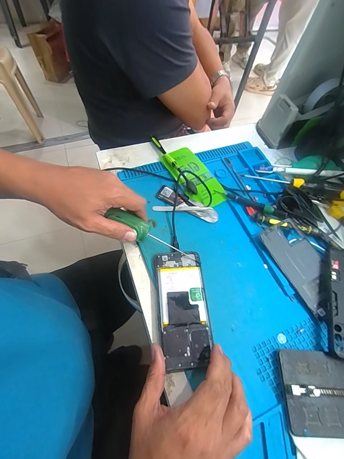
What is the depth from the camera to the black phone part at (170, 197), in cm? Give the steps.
Edges: (159, 189), (182, 204)
True span across the view ~ 5.0 cm
Span in pixels = sqrt((182 - 159)**2 + (204 - 189)**2) = 27 px
Focal length ~ 220 px
Distance from the camera = focal length * true span / span in pixels = 220 * 5.0 / 27 = 40.7 cm
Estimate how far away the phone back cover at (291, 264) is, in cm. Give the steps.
Edges: (265, 229), (325, 314)
True span across the view ~ 16.8 cm
Span in pixels = sqrt((325 - 265)**2 + (314 - 229)**2) = 104 px
Distance from the camera = focal length * true span / span in pixels = 220 * 16.8 / 104 = 35.5 cm
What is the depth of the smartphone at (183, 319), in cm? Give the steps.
Edges: (173, 252), (190, 369)
True span across the view ~ 17.0 cm
Span in pixels = sqrt((190 - 173)**2 + (369 - 252)**2) = 118 px
Distance from the camera = focal length * true span / span in pixels = 220 * 17.0 / 118 = 31.7 cm
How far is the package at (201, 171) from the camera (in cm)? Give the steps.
Edges: (173, 151), (216, 205)
True span across the view ~ 13.7 cm
Span in pixels = sqrt((216 - 173)**2 + (205 - 151)**2) = 69 px
Distance from the camera = focal length * true span / span in pixels = 220 * 13.7 / 69 = 43.7 cm
